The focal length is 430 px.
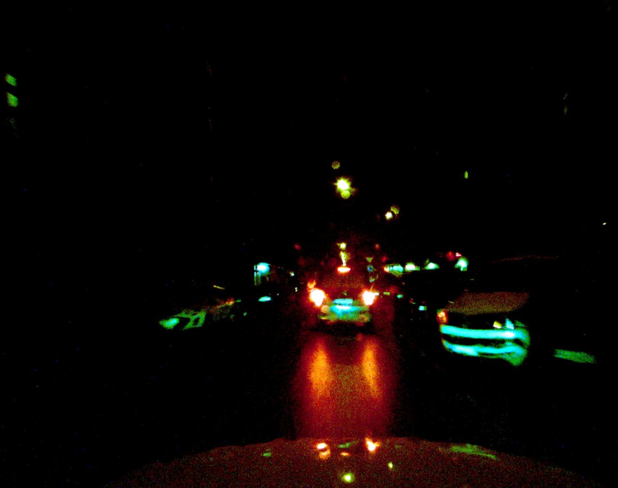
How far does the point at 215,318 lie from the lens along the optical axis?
43.5 ft

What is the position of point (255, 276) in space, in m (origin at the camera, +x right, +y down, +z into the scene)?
(-4.76, 2.89, 38.43)

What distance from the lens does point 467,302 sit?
23.4 feet

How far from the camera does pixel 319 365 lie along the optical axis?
7597mm

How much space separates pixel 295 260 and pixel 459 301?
215 feet

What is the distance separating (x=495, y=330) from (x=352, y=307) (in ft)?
22.2

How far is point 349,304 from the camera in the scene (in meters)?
12.9

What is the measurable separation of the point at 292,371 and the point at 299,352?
1621 millimetres

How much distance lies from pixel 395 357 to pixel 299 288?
106 ft

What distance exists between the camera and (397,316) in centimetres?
1733

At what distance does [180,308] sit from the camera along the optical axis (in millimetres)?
12150

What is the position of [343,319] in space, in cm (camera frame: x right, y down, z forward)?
(107, 229, 1290)

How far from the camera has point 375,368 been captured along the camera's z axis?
7118 mm

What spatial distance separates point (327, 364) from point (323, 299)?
17.4 ft

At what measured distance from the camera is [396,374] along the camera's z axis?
6.63 m

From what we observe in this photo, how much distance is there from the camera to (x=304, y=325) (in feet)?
48.1

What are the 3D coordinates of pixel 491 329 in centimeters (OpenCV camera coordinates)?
(286, 132, 645)
